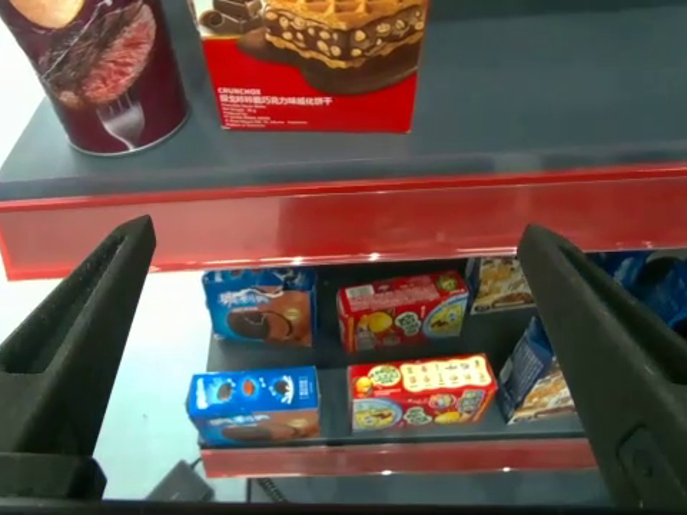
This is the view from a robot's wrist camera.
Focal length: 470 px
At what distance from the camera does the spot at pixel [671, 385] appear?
0.082 metres.
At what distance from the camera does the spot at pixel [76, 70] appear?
0.190 metres.
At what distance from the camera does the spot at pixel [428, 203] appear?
0.224 metres.
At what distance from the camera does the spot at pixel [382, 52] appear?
0.203 metres.
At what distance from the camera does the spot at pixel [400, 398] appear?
0.489 metres.
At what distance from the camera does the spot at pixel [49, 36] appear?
0.178 metres.
